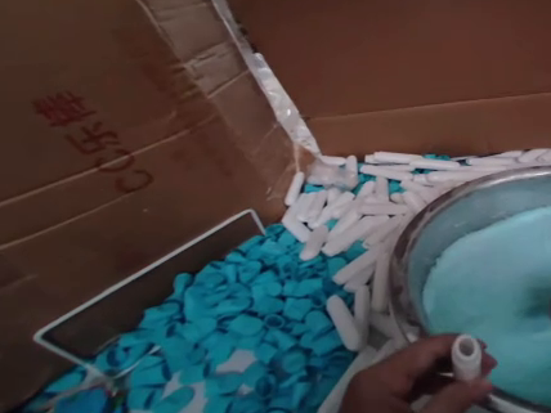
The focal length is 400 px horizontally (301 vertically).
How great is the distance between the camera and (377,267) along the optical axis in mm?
505

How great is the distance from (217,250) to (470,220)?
1.084 feet

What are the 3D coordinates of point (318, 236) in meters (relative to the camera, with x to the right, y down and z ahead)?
(0.056, 0.054, 0.586)

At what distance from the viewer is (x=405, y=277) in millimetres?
415

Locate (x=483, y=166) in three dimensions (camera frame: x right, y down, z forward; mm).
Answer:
(323, -79, 610)

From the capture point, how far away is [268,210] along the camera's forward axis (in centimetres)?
64.4

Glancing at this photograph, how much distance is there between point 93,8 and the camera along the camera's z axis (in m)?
0.429

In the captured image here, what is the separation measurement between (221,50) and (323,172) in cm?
26.6

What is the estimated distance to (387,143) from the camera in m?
0.656

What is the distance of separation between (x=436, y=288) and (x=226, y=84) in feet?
1.414

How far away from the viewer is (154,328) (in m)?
0.585

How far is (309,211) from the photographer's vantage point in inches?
24.88

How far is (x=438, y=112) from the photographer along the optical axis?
1.932 ft

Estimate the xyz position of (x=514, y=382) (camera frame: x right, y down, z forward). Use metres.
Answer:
(0.194, 0.204, 0.331)

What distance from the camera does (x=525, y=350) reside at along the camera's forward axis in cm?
34.7
